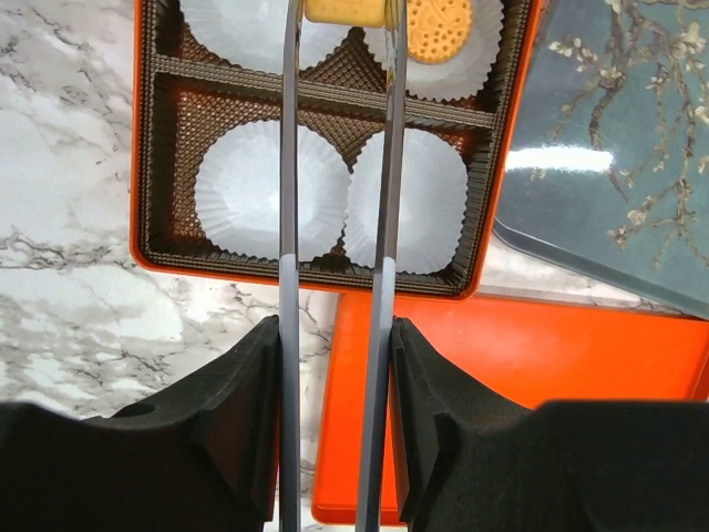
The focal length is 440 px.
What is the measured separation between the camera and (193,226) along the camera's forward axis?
0.28m

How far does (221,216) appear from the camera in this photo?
0.27m

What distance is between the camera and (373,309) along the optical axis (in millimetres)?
133

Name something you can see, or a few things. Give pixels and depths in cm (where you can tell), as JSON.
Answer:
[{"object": "yellow-orange cookie", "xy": [347, 10]}, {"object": "orange cookie", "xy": [441, 28], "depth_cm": 25.7}, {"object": "orange box", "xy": [142, 133], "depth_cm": 22.4}]

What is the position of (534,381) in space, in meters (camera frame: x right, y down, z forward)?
(0.142, 0.089, 0.347)

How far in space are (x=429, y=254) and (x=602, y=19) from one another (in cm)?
18.8

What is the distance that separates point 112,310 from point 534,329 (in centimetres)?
30.8

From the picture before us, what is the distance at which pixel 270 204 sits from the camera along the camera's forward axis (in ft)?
0.93

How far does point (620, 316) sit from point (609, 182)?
10.8cm

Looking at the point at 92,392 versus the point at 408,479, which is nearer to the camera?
the point at 408,479

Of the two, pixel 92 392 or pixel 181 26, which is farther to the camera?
pixel 92 392

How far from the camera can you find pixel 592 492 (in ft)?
0.10

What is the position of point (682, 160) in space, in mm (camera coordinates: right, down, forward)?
(234, -80, 309)

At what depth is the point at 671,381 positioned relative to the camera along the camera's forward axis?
36.3cm

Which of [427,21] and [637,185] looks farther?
[637,185]

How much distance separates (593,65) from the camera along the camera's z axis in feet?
0.93

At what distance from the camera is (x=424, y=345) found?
0.11 m

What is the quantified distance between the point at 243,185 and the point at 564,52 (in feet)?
0.74
